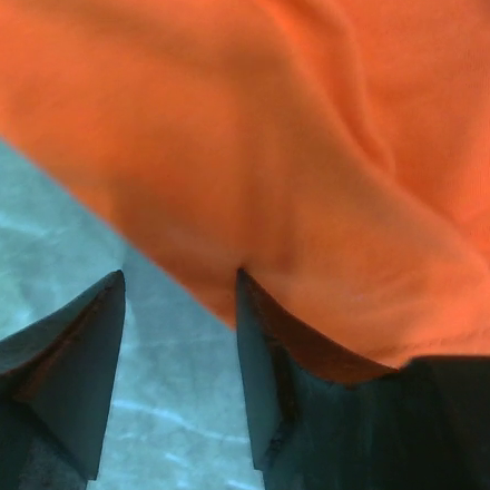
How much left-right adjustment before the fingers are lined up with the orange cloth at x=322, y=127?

right 0.040 m

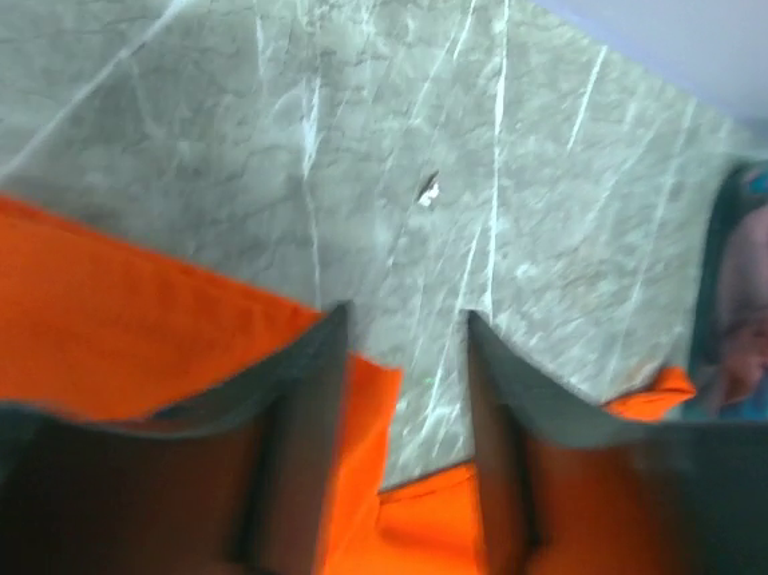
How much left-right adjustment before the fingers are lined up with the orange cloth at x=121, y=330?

left 0.074 m

